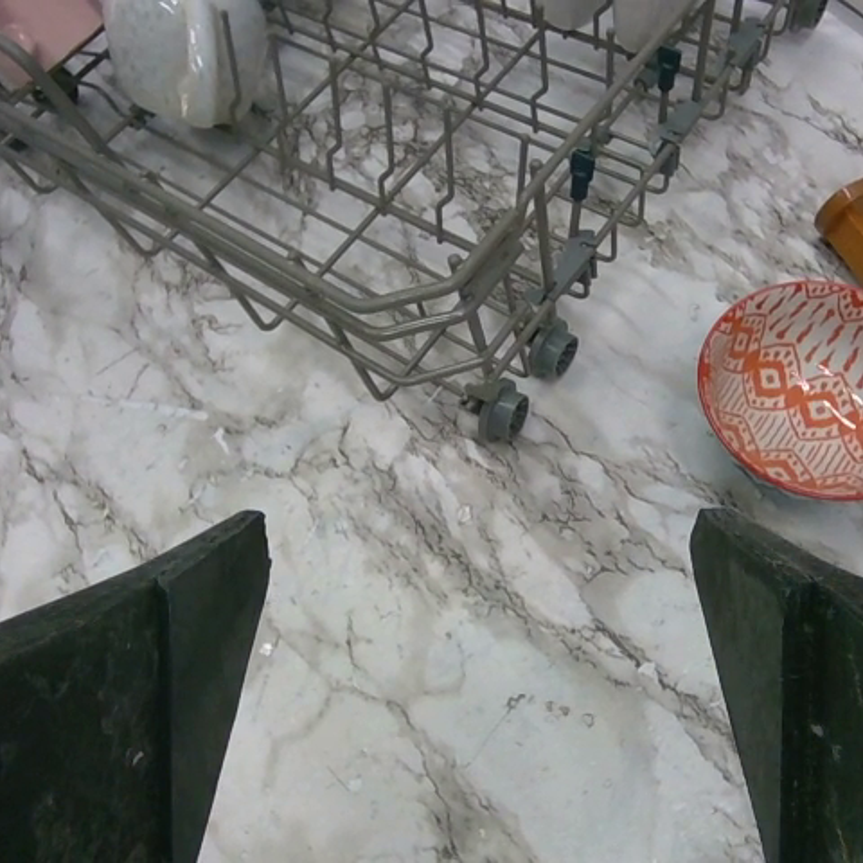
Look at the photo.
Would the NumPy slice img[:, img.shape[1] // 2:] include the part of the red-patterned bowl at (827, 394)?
yes
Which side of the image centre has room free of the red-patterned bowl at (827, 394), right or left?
left
